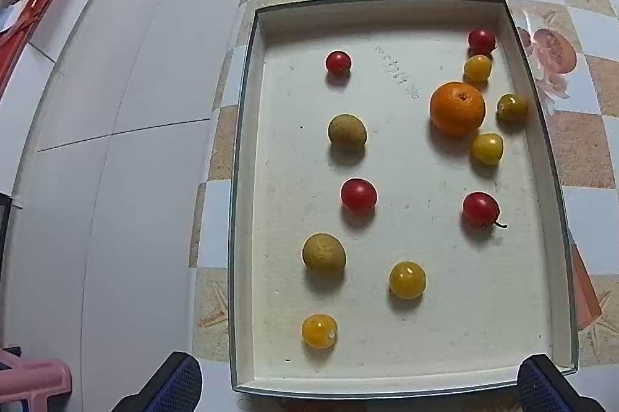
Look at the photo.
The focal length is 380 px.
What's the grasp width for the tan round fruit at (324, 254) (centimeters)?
2.6 centimeters
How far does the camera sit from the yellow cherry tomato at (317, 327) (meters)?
0.227 meters
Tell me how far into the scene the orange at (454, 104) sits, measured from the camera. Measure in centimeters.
23.3 centimeters
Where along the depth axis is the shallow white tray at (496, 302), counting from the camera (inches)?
9.3 inches
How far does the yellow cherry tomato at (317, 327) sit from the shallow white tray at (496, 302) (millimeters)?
116 millimeters
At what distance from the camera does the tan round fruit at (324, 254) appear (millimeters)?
227 millimeters
